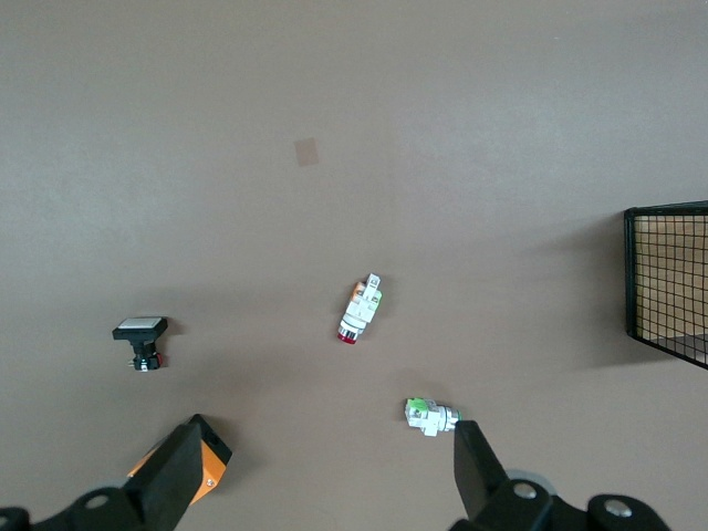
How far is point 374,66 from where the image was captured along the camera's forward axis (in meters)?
0.478

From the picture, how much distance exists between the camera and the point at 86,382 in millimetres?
522

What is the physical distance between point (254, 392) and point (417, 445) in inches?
8.46

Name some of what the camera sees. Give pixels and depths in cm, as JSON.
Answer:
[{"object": "small switches", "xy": [422, 414], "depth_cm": 49.7}]

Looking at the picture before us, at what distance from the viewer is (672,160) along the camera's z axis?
498 millimetres

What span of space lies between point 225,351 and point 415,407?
0.238 m

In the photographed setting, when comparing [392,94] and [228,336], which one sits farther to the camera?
[228,336]

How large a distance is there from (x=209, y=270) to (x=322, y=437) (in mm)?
249

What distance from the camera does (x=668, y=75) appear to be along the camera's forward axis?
485 mm

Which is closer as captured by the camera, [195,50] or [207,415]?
[195,50]

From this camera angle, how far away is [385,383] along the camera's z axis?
1.733 feet

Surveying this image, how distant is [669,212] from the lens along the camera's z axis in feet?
1.463

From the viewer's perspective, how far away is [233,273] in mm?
507

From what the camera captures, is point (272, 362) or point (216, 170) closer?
point (216, 170)

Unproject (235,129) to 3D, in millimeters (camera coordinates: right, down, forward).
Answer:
(-139, -159, 485)

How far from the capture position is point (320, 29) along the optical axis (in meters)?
0.472

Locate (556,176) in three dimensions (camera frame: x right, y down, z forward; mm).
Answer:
(233, -110, 498)

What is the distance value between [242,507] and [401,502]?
8.03 inches
